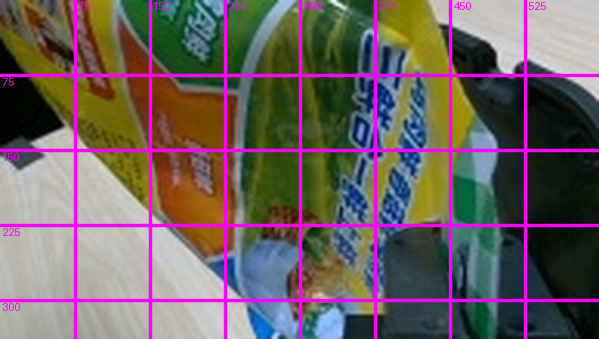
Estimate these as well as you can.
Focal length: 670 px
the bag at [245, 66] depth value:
11.7 cm
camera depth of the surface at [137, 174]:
17.5 cm
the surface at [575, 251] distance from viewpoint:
11.7 cm
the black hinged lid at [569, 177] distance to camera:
10.9 cm
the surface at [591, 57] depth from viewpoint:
44.7 cm
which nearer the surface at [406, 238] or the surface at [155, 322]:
The surface at [406, 238]
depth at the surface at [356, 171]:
11.7 cm
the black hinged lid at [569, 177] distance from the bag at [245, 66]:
5.8 cm
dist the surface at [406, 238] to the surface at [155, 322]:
27.3 cm
